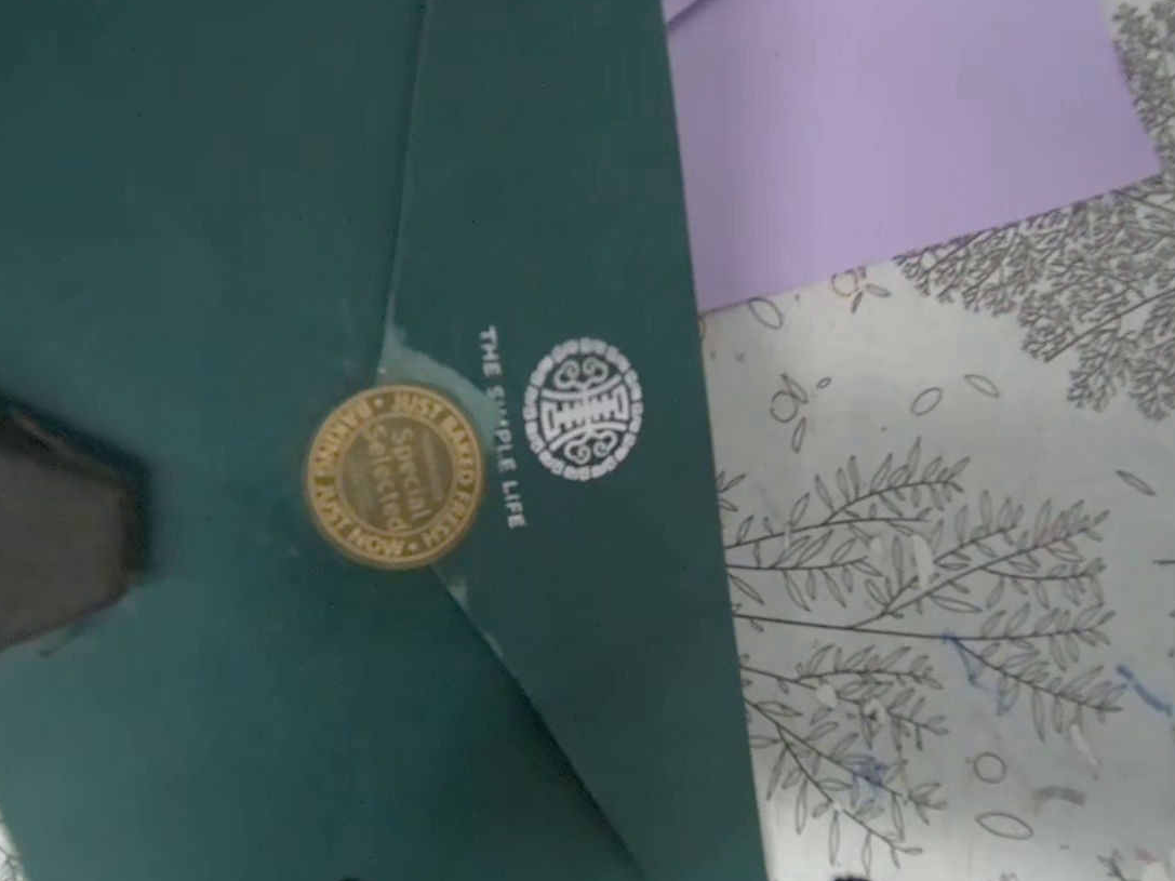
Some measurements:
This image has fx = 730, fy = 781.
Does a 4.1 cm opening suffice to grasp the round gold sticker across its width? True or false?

True.

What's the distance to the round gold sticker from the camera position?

10.2 cm.

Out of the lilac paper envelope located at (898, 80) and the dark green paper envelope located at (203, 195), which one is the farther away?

The lilac paper envelope.

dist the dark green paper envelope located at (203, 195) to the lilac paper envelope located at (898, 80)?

14.3 cm.

